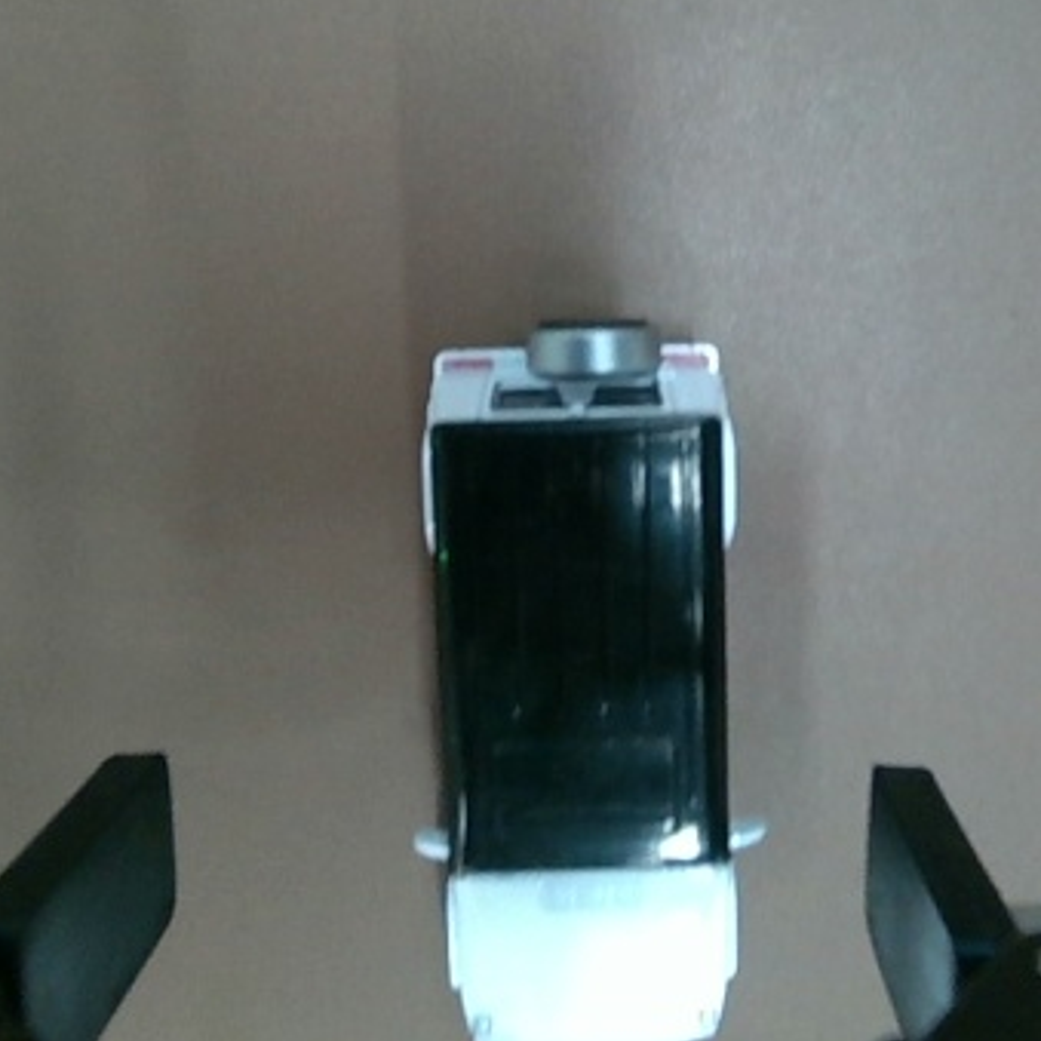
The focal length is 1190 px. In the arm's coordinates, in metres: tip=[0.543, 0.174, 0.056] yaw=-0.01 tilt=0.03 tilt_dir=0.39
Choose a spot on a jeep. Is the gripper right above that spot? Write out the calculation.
Jeep: at (578, 695)
Going straight down, the gripper lands at: (534, 742)
Gap right in the picture ~ 0.007 m
Gap up in the picture ~ 0.007 m
Picture right, in the arm's axes = (cos(yaw), sin(yaw)) = (cos(-0.01), sin(-0.01)) = (1.000, -0.010)
Picture up, in the arm's axes = (-sin(yaw), cos(yaw)) = (0.010, 1.000)
Move = gap right * picture right + gap up * picture up = 0.007 * (1.000, -0.010) + 0.007 * (0.010, 1.000) = (0.007, 0.007) m
New position = tip + move = (0.543, 0.174) + (0.007, 0.007) = (0.550, 0.181) m
Distance to move = sqrt(0.007**2 + 0.007**2) = 0.010 m
Lined up (within 0.02 m)? 0.010 < 0.02, so yes
